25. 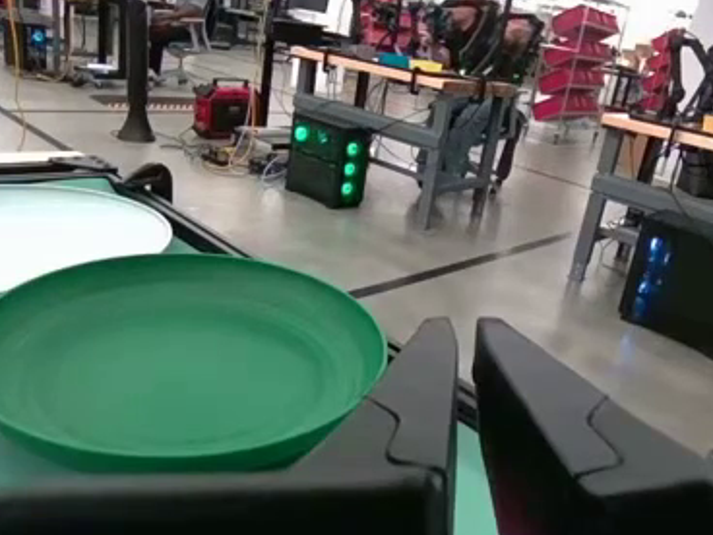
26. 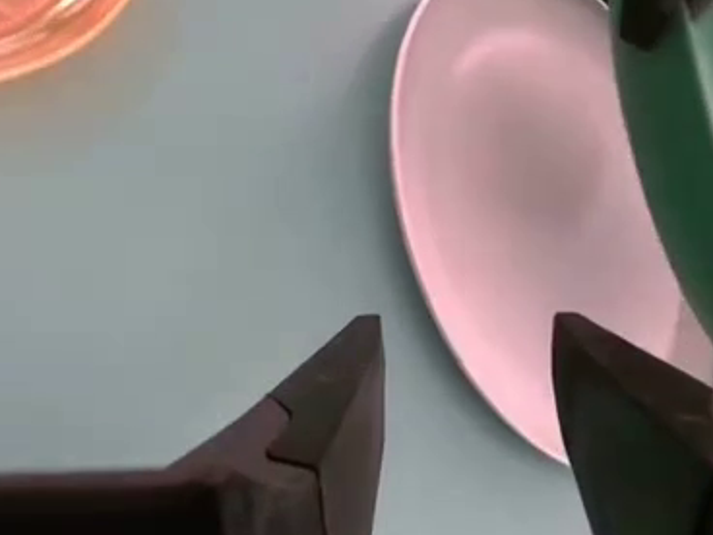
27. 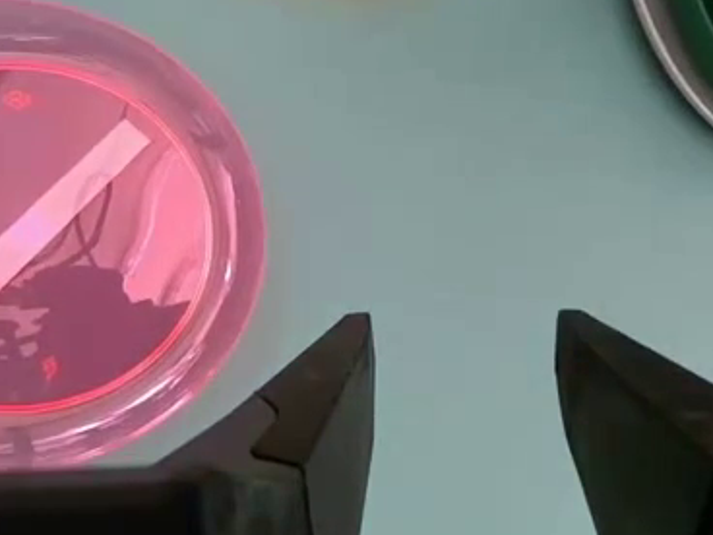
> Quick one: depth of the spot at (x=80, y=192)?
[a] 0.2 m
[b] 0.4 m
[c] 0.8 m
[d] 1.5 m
a
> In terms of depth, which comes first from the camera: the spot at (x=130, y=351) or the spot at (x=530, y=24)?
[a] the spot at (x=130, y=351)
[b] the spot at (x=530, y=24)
a
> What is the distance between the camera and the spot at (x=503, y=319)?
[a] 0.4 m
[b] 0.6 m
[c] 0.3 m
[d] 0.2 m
c
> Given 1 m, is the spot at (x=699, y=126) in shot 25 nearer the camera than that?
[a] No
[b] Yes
a
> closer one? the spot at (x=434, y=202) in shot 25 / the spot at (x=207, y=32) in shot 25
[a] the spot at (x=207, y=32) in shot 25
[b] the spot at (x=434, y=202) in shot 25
b
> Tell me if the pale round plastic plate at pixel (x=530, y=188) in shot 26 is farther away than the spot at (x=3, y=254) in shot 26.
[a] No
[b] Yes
b
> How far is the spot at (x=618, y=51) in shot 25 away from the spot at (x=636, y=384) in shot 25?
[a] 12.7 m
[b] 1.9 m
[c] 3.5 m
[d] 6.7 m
c
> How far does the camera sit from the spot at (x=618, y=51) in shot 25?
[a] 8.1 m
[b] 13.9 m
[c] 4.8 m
c
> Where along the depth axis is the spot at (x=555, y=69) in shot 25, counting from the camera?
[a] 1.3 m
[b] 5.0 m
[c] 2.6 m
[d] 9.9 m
b
